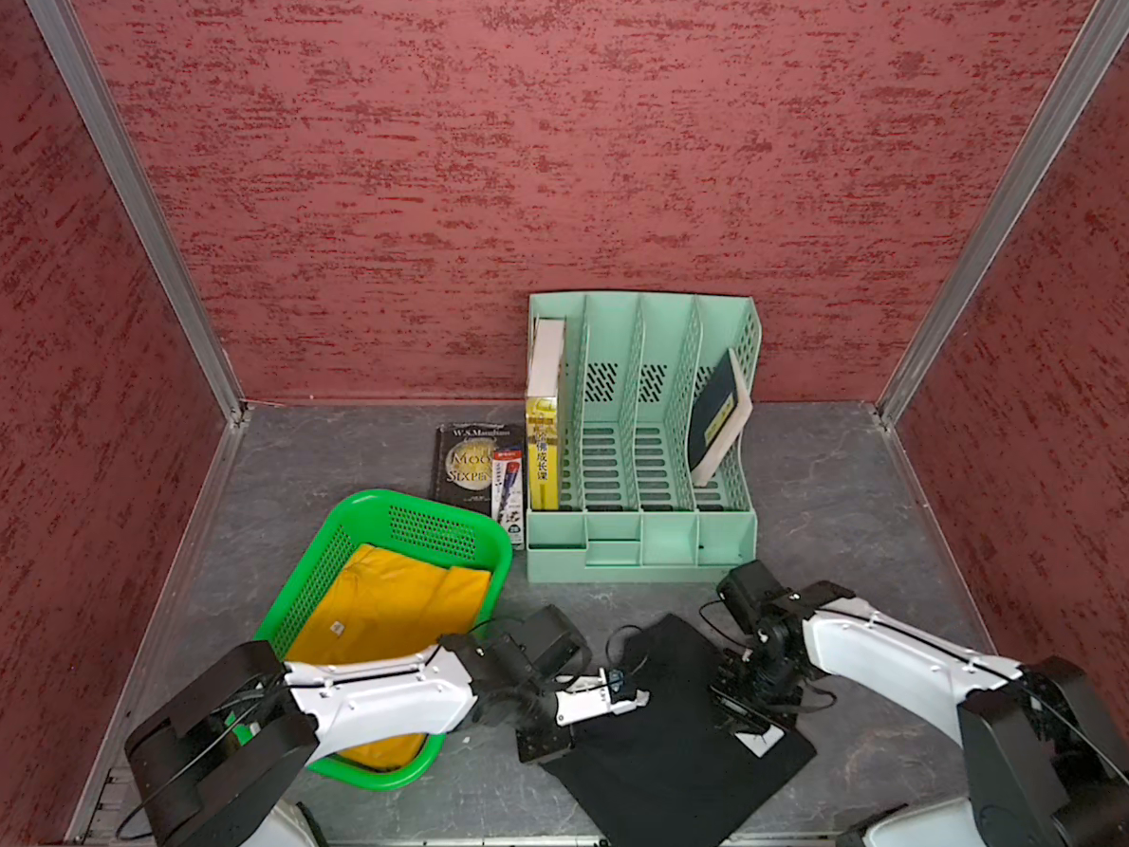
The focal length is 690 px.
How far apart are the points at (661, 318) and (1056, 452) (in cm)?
54.3
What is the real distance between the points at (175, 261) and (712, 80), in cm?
79.2
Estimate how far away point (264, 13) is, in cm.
78.8
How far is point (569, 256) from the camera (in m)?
1.03
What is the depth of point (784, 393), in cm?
126.4
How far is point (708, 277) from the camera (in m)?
1.06
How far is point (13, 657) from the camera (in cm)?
74.3
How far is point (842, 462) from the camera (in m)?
1.16
